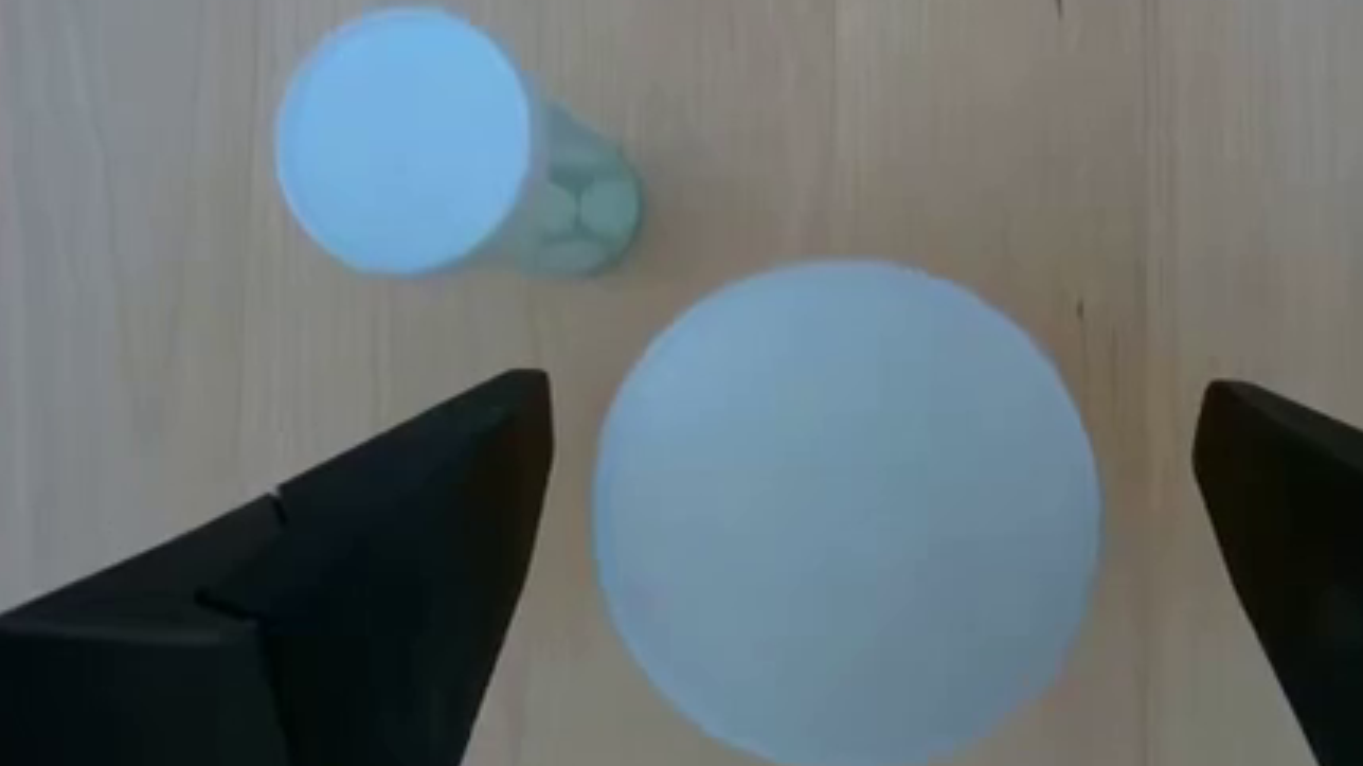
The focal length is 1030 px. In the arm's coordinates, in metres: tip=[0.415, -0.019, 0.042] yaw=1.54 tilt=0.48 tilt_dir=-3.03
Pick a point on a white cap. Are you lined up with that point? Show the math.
White cap: pixel (405, 128)
Where the gripper would land: (879, 431)
Error right in the image ~ -0.047 m
Error up in the image ~ 0.030 m
Image right, in the arm's axes = (cos(yaw), sin(yaw)) = (cos(1.54), sin(1.54)) = (0.031, 1.000)
Image up, in the arm's axes = (-sin(yaw), cos(yaw)) = (-1.000, 0.031)
Move = error right * image right + error up * image up = -0.047 * (0.031, 1.000) + 0.030 * (-1.000, 0.031) = (-0.031, -0.046) m
Target = tip + move = (0.415, -0.019) + (-0.031, -0.046) = (0.384, -0.065) m
Distance to move = sqrt((-0.031)**2 + (-0.046)**2) = 0.055 m
Lined up (within 0.02 m)? 0.055 >= 0.02, so no
